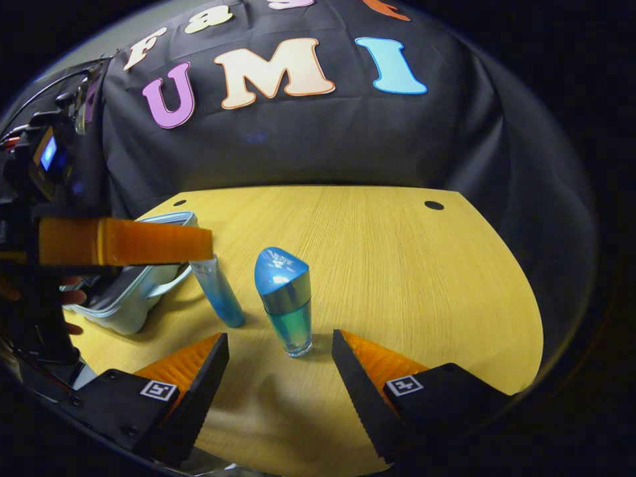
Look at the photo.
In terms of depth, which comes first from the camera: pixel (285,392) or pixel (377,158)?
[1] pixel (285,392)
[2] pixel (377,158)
1
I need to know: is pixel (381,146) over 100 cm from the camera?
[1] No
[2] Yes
1
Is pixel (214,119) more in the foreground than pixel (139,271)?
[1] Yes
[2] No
2
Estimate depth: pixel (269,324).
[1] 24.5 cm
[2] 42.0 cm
1
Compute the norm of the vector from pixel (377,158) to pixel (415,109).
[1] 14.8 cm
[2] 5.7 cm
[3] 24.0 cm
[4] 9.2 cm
3
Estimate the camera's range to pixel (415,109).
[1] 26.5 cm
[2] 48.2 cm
2
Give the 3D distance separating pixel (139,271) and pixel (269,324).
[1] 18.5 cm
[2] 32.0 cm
2
